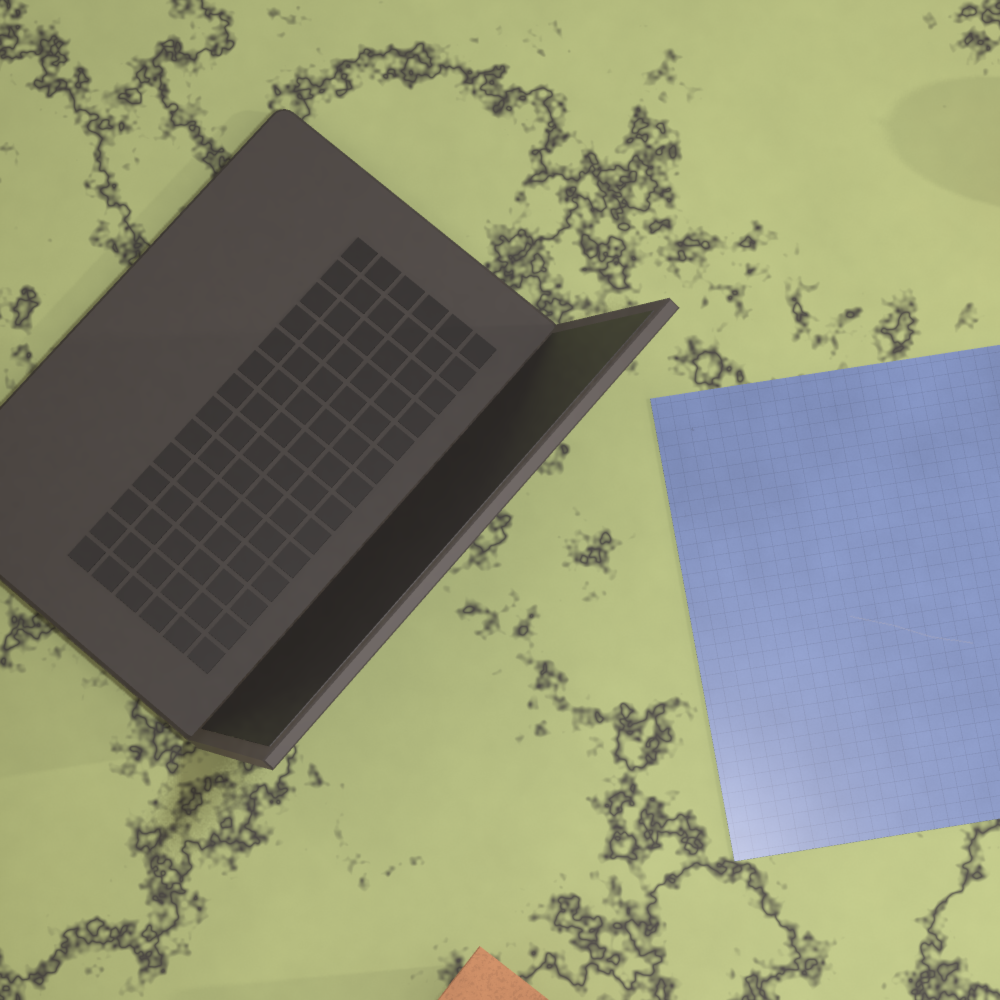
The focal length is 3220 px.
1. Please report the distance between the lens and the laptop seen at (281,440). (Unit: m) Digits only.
1.93
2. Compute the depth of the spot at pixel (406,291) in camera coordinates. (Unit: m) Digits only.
1.96
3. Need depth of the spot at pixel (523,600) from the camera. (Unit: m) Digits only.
1.92
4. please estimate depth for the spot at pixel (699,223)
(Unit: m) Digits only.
1.98
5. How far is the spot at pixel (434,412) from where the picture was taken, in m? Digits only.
1.94
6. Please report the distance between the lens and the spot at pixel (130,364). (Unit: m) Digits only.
1.94
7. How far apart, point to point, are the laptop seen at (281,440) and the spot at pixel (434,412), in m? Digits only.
0.09
